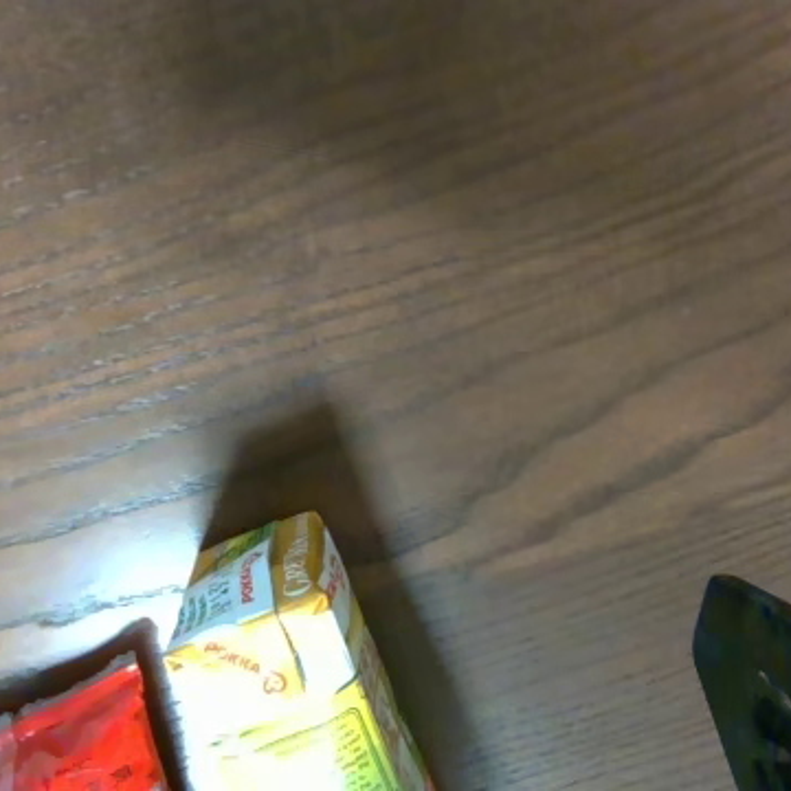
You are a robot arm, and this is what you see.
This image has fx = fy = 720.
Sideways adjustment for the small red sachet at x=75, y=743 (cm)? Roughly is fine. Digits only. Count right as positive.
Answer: -7
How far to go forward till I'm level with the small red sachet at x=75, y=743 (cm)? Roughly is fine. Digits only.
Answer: 6
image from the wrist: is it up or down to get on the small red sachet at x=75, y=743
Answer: down
